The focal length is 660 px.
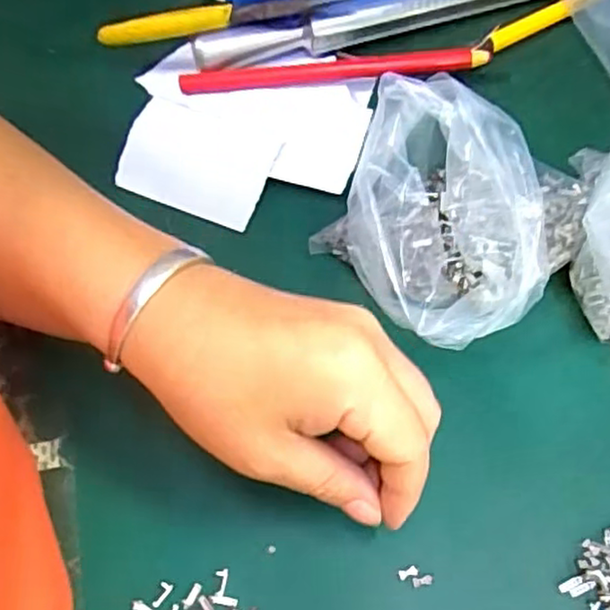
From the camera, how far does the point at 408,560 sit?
0.26 meters

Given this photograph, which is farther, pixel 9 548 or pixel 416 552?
pixel 416 552

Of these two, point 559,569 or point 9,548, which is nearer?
point 9,548

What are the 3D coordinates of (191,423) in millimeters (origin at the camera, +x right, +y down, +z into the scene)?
(-38, 42, 223)

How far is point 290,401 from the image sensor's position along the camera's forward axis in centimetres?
20.8

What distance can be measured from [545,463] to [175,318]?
0.560 feet

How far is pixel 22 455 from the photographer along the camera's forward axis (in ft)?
0.78

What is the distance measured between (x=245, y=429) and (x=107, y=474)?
10.2 centimetres

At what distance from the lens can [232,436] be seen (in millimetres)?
215

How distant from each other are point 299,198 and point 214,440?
0.15m

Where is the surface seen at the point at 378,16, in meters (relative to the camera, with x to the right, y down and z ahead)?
(0.039, -0.145, 0.369)

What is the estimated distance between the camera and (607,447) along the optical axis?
27.7 centimetres

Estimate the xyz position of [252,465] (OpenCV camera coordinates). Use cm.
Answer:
(-1.8, 5.6, 22.0)

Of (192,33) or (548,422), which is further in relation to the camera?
(192,33)

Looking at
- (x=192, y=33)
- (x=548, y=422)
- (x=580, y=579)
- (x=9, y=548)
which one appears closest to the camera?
(x=9, y=548)

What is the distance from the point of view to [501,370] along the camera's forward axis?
290 millimetres

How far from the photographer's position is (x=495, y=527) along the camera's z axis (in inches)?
10.33

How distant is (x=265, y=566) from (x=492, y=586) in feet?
0.31

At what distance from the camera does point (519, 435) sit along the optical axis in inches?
11.08

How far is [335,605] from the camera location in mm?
250

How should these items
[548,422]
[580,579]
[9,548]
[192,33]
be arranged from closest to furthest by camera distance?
[9,548]
[580,579]
[548,422]
[192,33]

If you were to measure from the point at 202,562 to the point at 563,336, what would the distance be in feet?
0.62

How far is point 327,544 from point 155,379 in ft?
0.34
